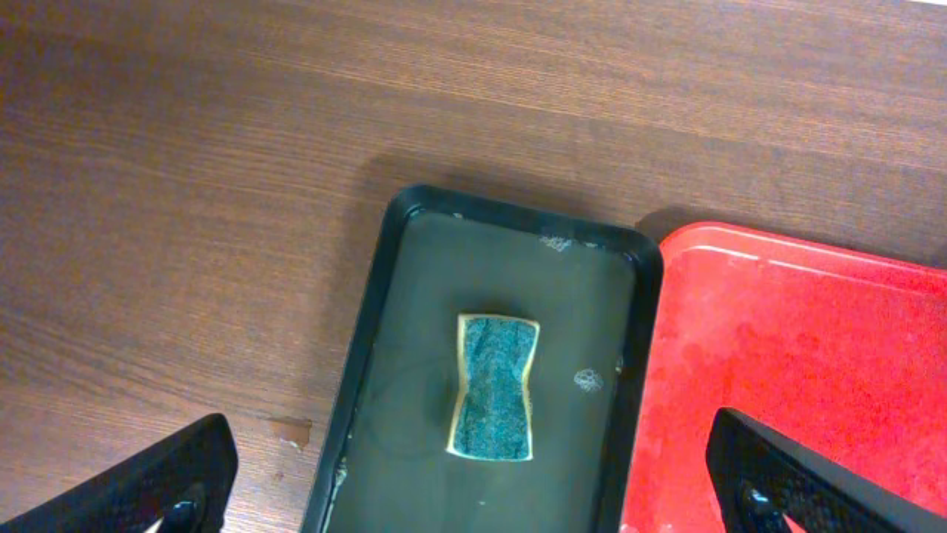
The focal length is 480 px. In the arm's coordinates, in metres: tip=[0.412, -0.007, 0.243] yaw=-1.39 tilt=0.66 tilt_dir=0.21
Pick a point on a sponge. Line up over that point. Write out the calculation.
Sponge: at (491, 430)
Going straight down, the gripper lands at: (478, 389)
Offset right in the image ≈ 0.009 m
Offset up in the image ≈ -0.025 m
Image right, in the arm's axes = (cos(yaw), sin(yaw)) = (cos(-1.39), sin(-1.39)) = (0.180, -0.984)
Image up, in the arm's axes = (-sin(yaw), cos(yaw)) = (0.984, 0.180)
Move = offset right × image right + offset up × image up = 0.009 × (0.180, -0.984) + (-0.025) × (0.984, 0.180) = (-0.023, -0.013) m
Target = tip + move = (0.412, -0.007) + (-0.023, -0.013) = (0.389, -0.020) m
Distance to move = √((-0.023)² + (-0.013)²) = 0.026 m
Lined up already (within 0.02 m)? 0.026 ≥ 0.02, so no
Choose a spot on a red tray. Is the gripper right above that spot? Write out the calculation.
Red tray: at (801, 327)
Going straight down, the gripper lands at: (478, 389)
Offset right in the image ≈ 0.234 m
Offset up in the image ≈ 0.044 m
Image right, in the arm's axes = (cos(yaw), sin(yaw)) = (cos(-1.39), sin(-1.39)) = (0.180, -0.984)
Image up, in the arm's axes = (-sin(yaw), cos(yaw)) = (0.984, 0.180)
Move = offset right × image right + offset up × image up = 0.234 × (0.180, -0.984) + 0.044 × (0.984, 0.180) = (0.085, -0.222) m
Target = tip + move = (0.412, -0.007) + (0.085, -0.222) = (0.497, -0.229) m
Distance to move = √(0.085² + (-0.222)²) = 0.238 m
Lined up (within 0.02 m)? 0.238 ≥ 0.02, so no
